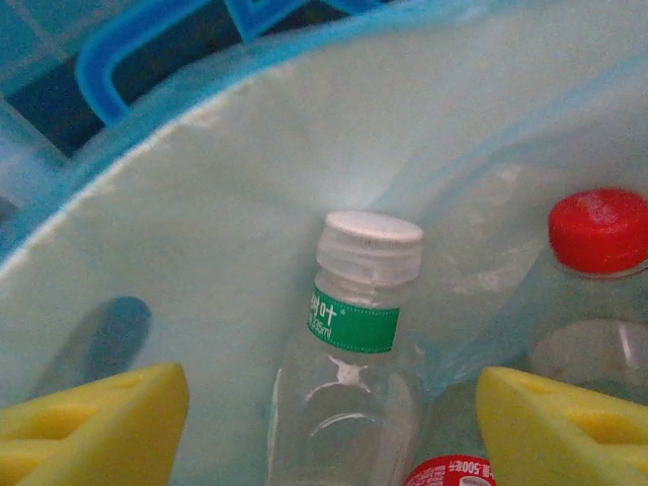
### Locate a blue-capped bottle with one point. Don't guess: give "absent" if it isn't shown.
absent

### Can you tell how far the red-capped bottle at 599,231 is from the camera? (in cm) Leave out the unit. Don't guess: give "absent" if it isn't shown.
11.7

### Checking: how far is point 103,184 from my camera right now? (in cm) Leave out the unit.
11.3

